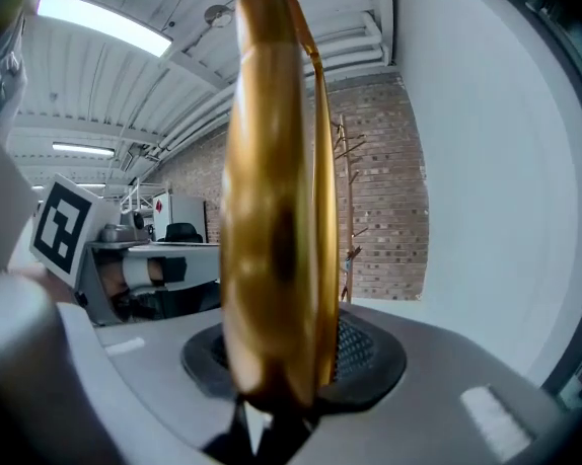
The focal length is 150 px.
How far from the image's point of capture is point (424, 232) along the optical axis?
0.994m

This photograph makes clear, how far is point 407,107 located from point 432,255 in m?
1.257

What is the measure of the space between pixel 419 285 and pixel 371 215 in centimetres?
74.9

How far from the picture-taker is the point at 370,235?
3.911ft

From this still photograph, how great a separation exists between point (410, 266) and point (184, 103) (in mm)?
3312

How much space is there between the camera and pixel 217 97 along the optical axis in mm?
1203

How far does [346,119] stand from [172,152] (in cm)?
317.3

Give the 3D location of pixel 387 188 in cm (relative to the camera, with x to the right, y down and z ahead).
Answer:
(78.2, -34.8, 108.2)

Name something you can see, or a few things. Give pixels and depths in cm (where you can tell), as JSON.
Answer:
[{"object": "hanger", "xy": [271, 224]}, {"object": "coat rack", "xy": [350, 224], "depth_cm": 75.2}]

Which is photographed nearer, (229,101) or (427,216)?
(427,216)

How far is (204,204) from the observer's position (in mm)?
2037

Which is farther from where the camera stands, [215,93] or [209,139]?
[209,139]

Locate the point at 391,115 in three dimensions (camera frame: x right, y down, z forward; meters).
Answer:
(0.860, -0.988, 0.956)

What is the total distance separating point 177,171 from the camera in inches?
92.54

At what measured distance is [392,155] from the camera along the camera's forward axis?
3.351ft

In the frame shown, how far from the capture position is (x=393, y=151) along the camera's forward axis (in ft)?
3.318

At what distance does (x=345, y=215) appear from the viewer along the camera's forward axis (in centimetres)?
126.2

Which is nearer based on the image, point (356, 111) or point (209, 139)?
point (356, 111)
